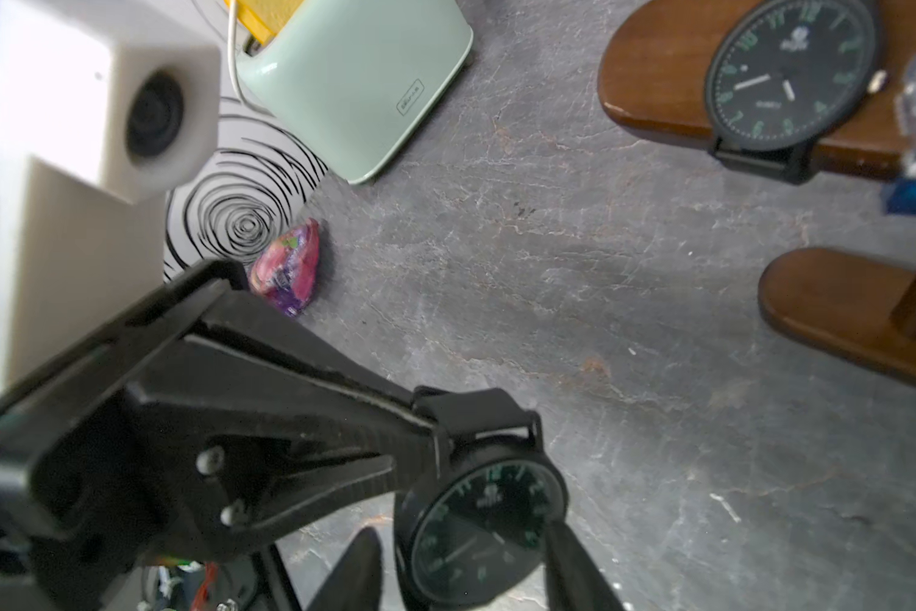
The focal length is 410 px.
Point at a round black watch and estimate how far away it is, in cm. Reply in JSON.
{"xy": [791, 77], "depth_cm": 11.4}
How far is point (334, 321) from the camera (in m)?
0.439
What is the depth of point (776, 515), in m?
0.197
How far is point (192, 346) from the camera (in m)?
0.110
